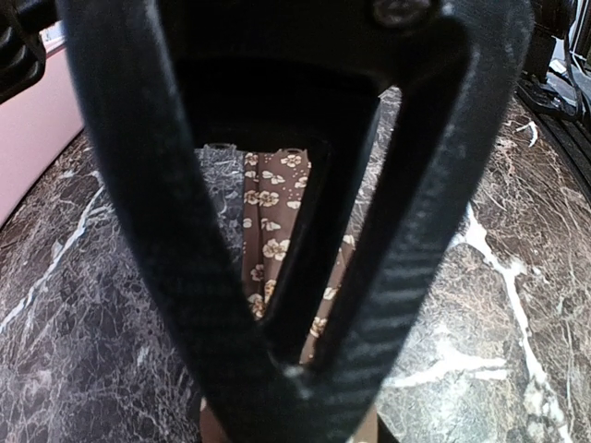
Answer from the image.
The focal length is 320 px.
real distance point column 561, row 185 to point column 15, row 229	0.38 m
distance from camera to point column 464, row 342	0.11 m
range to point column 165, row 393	0.10 m
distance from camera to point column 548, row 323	0.11 m
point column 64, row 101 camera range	0.20 m
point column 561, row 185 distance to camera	0.17 m
